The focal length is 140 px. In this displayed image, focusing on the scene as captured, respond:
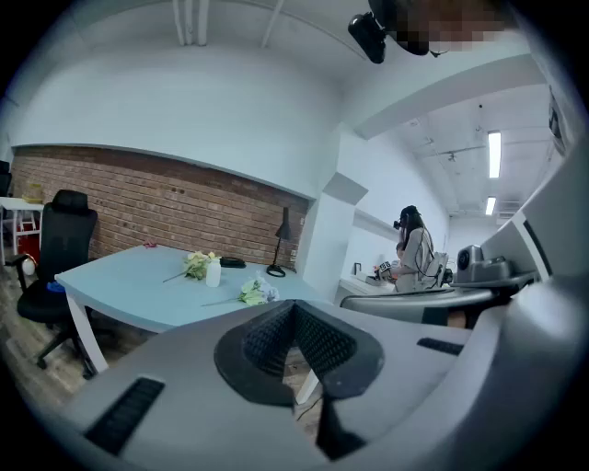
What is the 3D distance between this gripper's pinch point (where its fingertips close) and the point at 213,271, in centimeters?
58.2

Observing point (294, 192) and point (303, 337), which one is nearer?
point (303, 337)

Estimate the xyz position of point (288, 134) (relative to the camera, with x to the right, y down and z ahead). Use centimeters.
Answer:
(-4.2, -84.5, 104.3)

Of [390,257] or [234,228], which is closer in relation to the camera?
[234,228]

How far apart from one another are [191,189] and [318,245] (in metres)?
1.121

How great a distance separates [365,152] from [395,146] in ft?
3.924

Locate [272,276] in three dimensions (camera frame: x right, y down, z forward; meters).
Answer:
(-0.142, 0.300, 0.927)

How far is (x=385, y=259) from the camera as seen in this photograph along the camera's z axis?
74.30 inches

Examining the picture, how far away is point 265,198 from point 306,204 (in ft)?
1.313

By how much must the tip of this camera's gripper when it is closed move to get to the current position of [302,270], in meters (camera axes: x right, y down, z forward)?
(0.067, 0.266, 1.031)

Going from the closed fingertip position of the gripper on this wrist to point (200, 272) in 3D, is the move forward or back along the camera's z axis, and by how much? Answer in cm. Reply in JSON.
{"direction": "forward", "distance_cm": 47.7}

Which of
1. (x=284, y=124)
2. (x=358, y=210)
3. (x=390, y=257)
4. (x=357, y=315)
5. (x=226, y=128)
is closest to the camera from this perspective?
(x=357, y=315)

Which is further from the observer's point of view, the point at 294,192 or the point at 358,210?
the point at 358,210

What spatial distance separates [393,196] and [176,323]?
7.519ft

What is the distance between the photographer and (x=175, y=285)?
452 mm

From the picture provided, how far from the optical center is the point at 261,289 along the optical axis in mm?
548

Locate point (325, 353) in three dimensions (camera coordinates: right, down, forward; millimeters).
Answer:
(20, 74, 68)

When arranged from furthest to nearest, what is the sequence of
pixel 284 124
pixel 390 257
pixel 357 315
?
pixel 390 257, pixel 284 124, pixel 357 315

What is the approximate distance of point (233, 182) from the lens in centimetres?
103.2

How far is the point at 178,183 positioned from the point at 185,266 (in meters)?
0.718

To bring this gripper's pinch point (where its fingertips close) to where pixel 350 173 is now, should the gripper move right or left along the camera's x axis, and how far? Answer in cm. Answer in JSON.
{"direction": "right", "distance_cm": 45.7}

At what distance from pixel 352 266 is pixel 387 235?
2.766ft

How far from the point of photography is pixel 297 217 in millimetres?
1279

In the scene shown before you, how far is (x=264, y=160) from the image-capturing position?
986 mm

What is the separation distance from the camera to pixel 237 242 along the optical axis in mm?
1081

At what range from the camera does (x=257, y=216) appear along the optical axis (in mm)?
1133

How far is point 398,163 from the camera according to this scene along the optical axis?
5.519 feet
